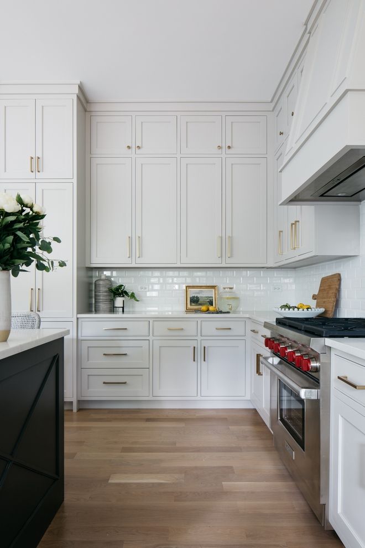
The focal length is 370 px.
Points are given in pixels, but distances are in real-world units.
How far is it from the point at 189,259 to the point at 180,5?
2083 mm

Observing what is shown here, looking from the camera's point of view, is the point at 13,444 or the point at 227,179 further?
the point at 227,179

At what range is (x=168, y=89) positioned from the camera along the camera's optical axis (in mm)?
3502

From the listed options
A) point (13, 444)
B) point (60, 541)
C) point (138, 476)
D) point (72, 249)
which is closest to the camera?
point (13, 444)

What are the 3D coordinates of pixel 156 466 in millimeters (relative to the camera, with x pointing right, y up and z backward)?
(-163, -1220, -2340)

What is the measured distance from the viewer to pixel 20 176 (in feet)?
11.3

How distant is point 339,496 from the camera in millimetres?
1536

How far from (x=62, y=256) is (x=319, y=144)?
2.44 meters

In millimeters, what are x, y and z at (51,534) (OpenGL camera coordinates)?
(-598, -1190, -1686)

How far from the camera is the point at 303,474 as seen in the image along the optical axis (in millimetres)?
1881

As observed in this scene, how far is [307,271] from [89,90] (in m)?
2.72

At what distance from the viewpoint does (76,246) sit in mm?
3426

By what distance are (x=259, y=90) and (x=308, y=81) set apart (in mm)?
1378

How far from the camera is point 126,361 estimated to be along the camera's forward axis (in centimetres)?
342

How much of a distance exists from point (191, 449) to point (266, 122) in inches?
123

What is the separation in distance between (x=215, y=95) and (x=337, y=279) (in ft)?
7.06

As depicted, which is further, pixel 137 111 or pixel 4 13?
pixel 137 111

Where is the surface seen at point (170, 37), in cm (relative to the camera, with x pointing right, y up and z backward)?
(-9, 176, -275)

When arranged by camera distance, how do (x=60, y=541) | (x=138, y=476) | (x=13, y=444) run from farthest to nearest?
(x=138, y=476)
(x=60, y=541)
(x=13, y=444)

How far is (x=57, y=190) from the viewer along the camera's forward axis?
344 cm

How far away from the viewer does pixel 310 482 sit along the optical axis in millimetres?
1772

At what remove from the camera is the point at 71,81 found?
11.1 feet

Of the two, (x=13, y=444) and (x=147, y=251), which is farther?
(x=147, y=251)
